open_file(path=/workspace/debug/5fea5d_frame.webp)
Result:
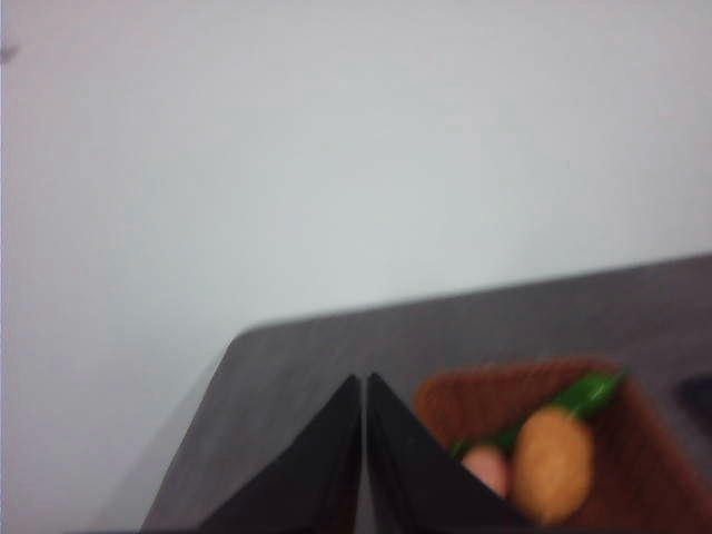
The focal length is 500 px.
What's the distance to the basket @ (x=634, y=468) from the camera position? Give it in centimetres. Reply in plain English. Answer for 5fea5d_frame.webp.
Looks like 40.2 centimeters.
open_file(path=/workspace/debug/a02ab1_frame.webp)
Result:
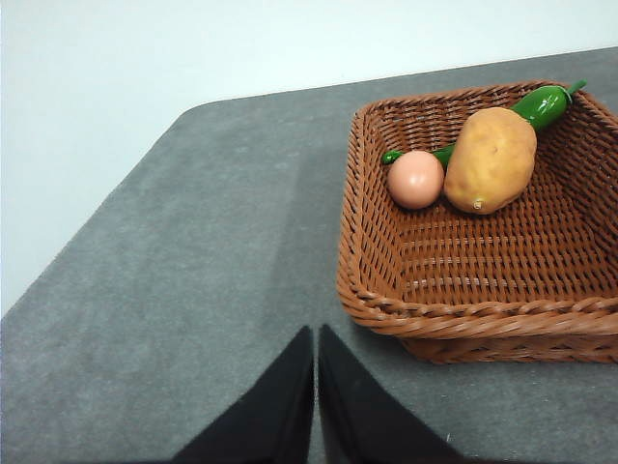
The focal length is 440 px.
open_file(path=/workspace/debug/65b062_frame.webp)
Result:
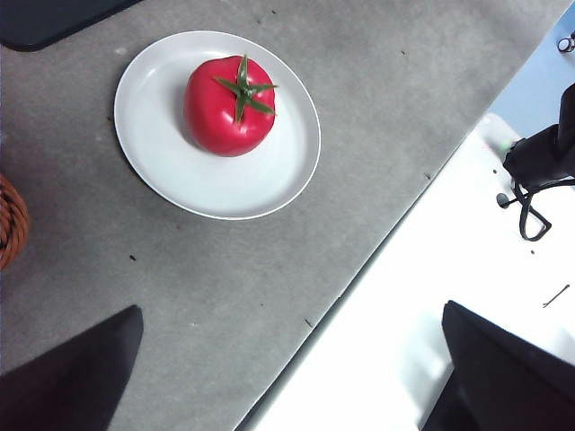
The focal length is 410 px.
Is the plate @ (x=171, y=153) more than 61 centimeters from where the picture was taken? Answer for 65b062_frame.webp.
No.
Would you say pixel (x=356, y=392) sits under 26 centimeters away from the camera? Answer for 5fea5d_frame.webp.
Yes.
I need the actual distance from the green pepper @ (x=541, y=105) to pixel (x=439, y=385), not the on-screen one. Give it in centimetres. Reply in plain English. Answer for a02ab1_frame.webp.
Roughly 25.3 centimeters in a straight line.
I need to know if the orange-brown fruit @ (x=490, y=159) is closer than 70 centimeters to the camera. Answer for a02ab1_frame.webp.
Yes.
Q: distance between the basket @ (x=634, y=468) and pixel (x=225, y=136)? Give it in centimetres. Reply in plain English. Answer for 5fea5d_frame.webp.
Close to 59.6 centimeters.
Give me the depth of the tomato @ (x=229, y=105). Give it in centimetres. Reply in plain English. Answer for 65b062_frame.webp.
32.1 centimeters or so.
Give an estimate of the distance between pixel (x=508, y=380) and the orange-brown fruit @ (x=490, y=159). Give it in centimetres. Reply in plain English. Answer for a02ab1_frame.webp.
Around 14.2 centimeters, point to point.
